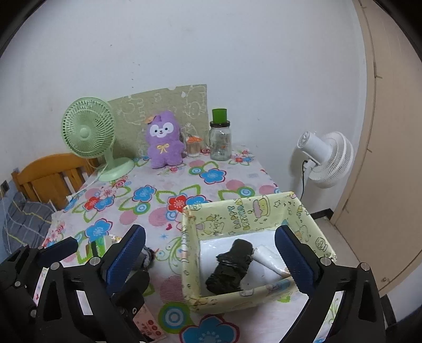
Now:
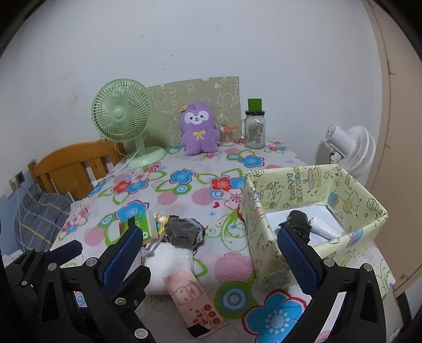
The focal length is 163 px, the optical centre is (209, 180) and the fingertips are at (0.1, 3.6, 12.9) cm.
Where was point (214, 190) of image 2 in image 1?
[169, 211]
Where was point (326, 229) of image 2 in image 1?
[270, 260]
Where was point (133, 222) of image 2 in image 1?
[95, 246]
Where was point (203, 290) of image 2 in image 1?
[147, 308]
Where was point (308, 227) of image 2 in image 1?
[247, 260]
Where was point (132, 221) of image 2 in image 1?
[94, 245]
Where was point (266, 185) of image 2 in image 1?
[206, 218]
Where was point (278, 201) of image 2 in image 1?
[222, 230]
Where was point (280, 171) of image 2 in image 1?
[220, 205]
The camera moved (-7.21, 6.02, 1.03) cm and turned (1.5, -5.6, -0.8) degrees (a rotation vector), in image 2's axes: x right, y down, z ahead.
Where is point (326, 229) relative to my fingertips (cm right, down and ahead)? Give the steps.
Same point in image 1: (270, 260)
Lens distortion: large, but it mostly cancels out here
With the camera's turn undone = (270, 260) rotated by (-1.5, 5.6, 0.8) degrees = (289, 270)
Shift in y = 270 − 229 = 41 px
Pixels from centre = 270 − 180 = 90 px
Depth = (focal length × move down − pixels from centre × move ahead) / shift = (163 × 6.02 − 90 × 1.03) / 41 = (981.26 − 92.7) / 41 = 888.56 / 41 = 21.7 cm
Right of the camera ≈ 20.1 cm
Down from the camera ≈ 8.3 cm
From the fingertips = (right, down, depth) − fingertips = (20.1, 8.3, 21.7) − (0.1, 3.6, 12.9) = (20.0, 4.7, 8.8) cm
Would closing now pinch that exact spot? no
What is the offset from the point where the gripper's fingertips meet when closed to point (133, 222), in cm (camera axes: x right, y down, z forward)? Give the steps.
Same point in image 1: (95, 246)
Lens distortion: too large to triangulate
Depth by eye ≈ 24.6 cm
Right of the camera ≈ -12.7 cm
Down from the camera ≈ 7.0 cm
From the fingertips = (right, down, depth) − fingertips = (-12.7, 7.0, 24.6) − (0.1, 3.6, 12.9) = (-12.8, 3.4, 11.7) cm
Would closing now pinch that exact spot? no
